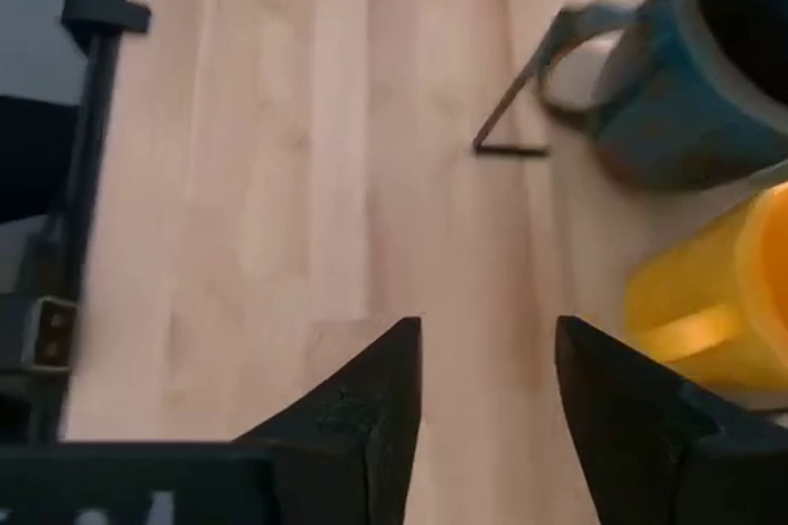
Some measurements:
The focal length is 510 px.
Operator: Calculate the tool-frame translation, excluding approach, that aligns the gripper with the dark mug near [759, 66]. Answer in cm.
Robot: Right 15 cm, then up 5 cm.
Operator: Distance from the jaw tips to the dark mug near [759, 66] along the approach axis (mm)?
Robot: Roughly 177 mm.
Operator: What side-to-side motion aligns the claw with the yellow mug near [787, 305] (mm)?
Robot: Right 156 mm.
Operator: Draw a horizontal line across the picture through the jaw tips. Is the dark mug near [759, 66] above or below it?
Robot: Above.
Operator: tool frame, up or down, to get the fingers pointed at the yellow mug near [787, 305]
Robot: Down.
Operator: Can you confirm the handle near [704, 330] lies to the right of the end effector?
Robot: Yes.
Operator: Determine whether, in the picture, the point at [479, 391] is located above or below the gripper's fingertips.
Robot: Below.
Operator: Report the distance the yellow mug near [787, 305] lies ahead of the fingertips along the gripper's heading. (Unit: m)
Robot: Roughly 0.13 m.
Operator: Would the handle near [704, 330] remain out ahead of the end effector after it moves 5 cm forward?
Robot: Yes.
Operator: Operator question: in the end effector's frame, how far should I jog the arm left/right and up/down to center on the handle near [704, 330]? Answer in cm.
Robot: Right 9 cm, then down 4 cm.
